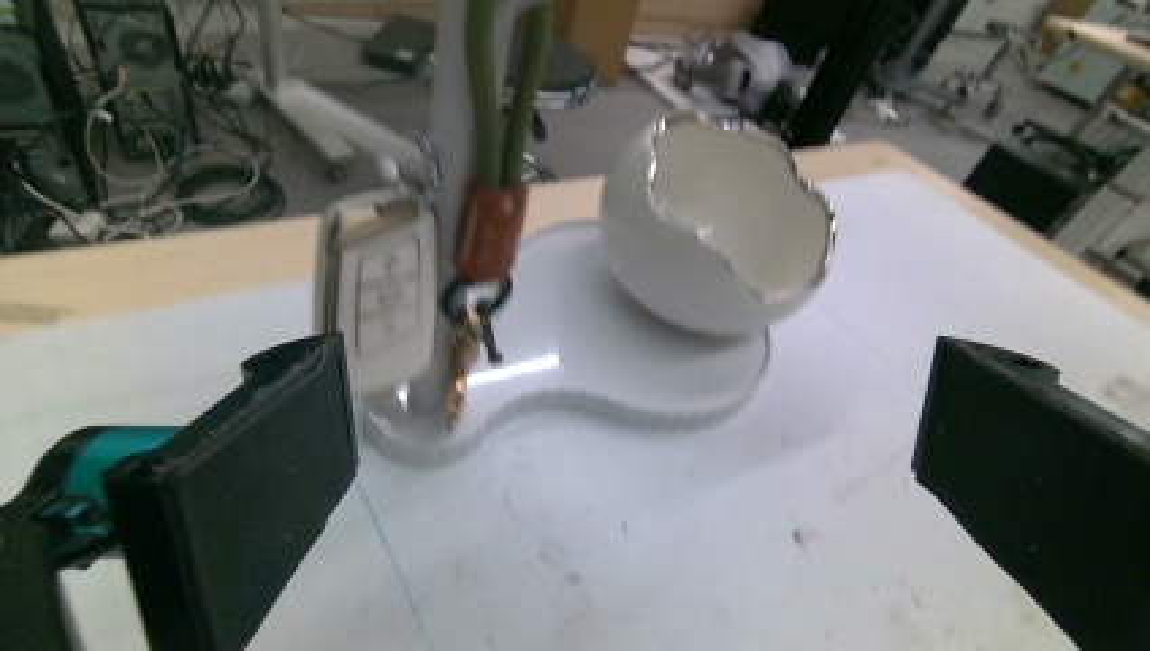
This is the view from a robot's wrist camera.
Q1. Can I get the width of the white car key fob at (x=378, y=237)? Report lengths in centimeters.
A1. 3.8 centimeters

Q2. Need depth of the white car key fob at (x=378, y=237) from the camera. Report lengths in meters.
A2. 0.177 meters

